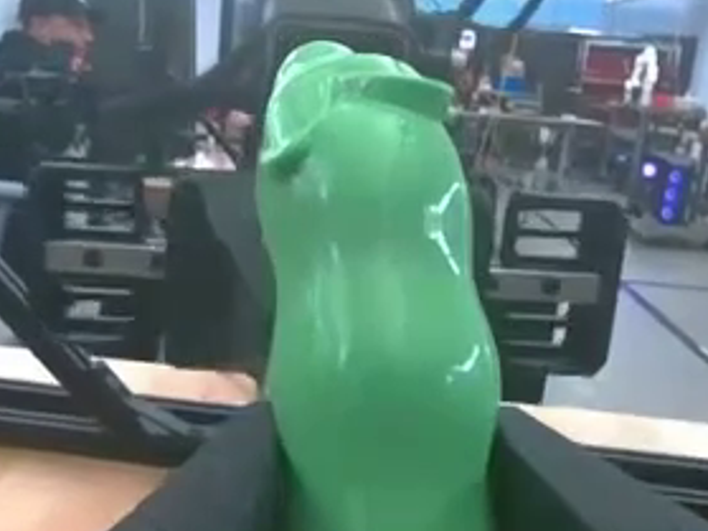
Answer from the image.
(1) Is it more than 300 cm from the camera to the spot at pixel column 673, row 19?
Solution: Yes
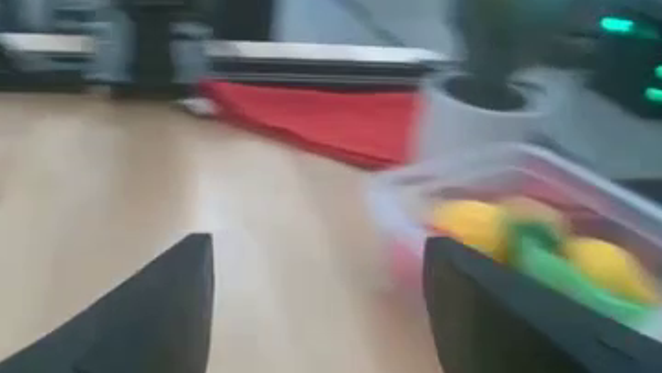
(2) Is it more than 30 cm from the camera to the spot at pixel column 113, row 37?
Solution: Yes
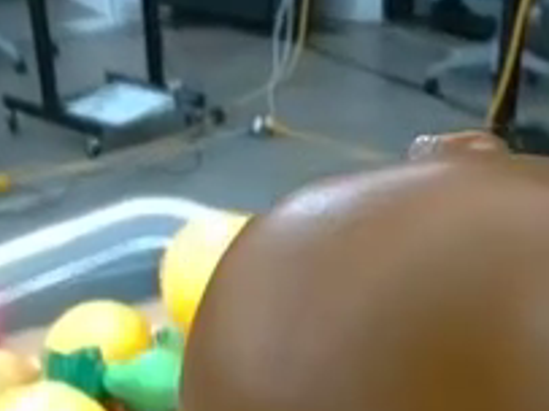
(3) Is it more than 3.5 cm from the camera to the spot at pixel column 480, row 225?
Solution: Yes
